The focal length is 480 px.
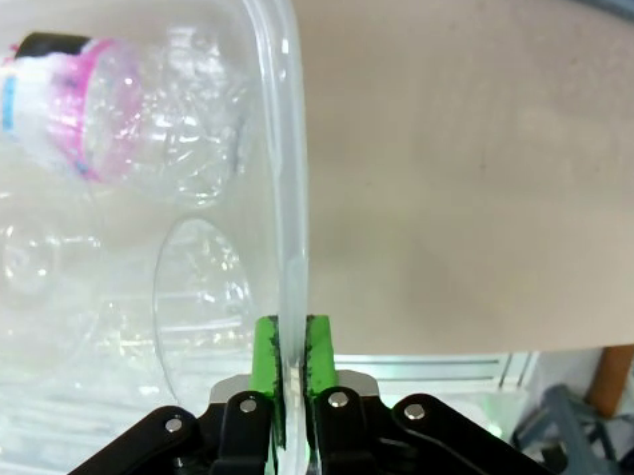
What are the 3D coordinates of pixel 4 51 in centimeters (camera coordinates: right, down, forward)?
(-19.3, -11.7, 24.2)

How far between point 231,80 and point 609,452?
1.960m

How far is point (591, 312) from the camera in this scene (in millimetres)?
399

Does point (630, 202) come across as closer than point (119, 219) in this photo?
No

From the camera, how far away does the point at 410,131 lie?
0.325m

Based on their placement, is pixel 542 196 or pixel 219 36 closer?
pixel 219 36

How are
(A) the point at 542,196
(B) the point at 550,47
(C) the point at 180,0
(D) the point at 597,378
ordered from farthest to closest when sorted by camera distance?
1. (D) the point at 597,378
2. (A) the point at 542,196
3. (B) the point at 550,47
4. (C) the point at 180,0

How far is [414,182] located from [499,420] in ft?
1.544

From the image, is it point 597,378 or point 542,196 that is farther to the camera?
point 597,378

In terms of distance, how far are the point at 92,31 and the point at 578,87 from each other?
1.079 feet

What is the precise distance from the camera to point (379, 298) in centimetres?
38.6

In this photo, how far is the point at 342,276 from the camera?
377 mm

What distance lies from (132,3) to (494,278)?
0.331m

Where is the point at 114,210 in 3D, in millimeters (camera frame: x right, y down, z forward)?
(-131, -18, 296)

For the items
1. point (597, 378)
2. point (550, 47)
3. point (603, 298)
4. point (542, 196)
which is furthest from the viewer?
point (597, 378)

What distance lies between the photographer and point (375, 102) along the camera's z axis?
31.5cm

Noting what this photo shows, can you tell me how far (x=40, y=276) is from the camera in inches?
12.14

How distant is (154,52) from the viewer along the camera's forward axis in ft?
0.816

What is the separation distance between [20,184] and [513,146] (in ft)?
1.134

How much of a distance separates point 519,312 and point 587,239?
87mm

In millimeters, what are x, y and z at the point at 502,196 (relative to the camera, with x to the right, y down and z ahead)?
(140, -30, 347)

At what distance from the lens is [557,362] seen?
1.586 metres

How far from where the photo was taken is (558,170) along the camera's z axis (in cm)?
33.7
